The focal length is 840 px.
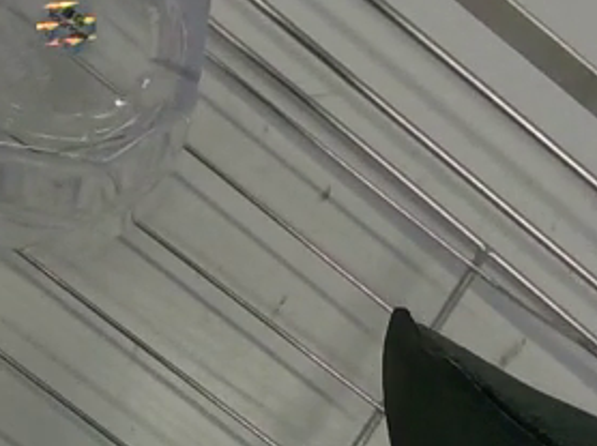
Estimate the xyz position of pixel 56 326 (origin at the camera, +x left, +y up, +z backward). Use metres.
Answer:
(0.082, -0.035, -0.277)

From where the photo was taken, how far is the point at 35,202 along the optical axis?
7.78 inches

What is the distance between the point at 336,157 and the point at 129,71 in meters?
0.146

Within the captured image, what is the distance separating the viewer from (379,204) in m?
0.324

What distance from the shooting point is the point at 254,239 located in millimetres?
306

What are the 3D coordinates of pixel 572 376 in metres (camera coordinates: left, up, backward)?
(-0.105, -0.060, -0.340)

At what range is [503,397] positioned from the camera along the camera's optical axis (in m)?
0.110

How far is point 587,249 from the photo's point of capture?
35.1cm

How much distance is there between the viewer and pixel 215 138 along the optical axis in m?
0.307

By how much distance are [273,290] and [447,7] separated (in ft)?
0.448

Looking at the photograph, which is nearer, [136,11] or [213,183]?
[136,11]

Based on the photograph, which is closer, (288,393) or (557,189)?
(288,393)

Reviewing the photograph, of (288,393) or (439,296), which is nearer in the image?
(288,393)

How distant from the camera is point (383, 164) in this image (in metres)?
0.325

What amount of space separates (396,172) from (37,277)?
139 millimetres

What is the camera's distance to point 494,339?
13.04 inches

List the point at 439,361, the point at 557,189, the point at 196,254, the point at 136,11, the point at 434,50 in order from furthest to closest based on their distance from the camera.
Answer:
the point at 557,189 > the point at 196,254 > the point at 434,50 > the point at 136,11 > the point at 439,361

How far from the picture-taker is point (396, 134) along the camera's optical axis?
0.331 metres

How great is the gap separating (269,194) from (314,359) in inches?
2.45

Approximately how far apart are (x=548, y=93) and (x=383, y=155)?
0.079 meters

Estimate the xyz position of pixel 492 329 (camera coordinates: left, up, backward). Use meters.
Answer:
(-0.073, -0.041, -0.332)

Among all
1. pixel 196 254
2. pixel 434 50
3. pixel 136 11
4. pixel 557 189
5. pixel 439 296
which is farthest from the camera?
pixel 557 189

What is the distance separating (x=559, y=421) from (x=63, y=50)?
0.129 meters
